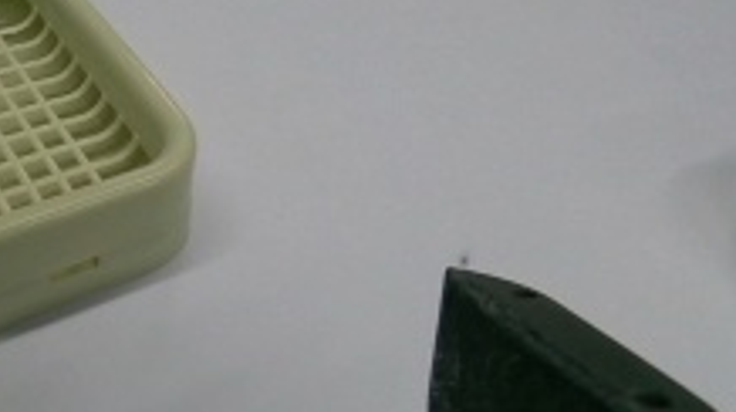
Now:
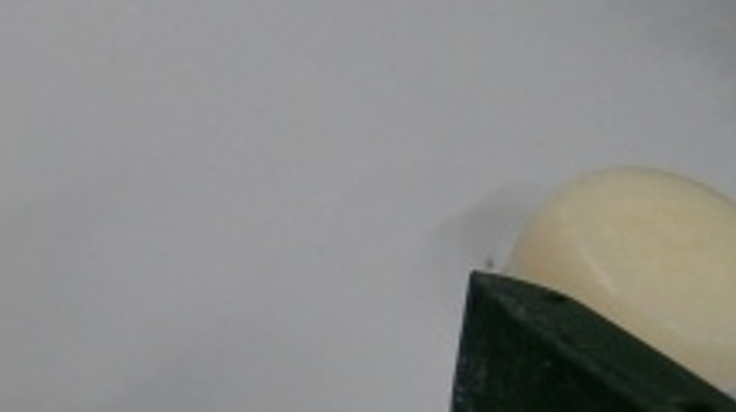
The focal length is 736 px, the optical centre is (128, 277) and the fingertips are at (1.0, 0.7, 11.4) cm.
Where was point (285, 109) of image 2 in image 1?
[524, 57]
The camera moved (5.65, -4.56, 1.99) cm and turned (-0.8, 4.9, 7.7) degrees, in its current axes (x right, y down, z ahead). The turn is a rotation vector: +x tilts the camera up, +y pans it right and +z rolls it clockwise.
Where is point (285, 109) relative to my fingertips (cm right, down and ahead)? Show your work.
Same point in image 1: (524, 57)
Lens distortion: small
With the camera's turn undone = (524, 57) rotated by (0.8, -4.9, -7.7) degrees = (416, 9)
Parallax in x = 416 − 285 = 131 px
Pixels from centre = 416 − 128 = 288 px
Depth = (focal length × move right − pixels from centre × move ahead) ÷ parallax = (736 × 5.65 − 288 × 1.99) ÷ 131 = (4158.4 − 573.12) ÷ 131 = 3585.28 ÷ 131 = 27.4 cm
Right of the camera = (x − centre x) × depth ÷ focal length = (285 − 128) × 27.4 ÷ 736 = 5.8 cm
Down from the camera = (y − centre y) × depth ÷ focal length = (109 − 277) × 27.4 ÷ 736 = -6.3 cm
Offset = (right, down, depth) − fingertips = (5.8, -6.3, 27.4) − (1.0, 0.7, 11.4) = (4.8, -7.0, 16.0) cm
Would the fingertips close on that exact spot? no
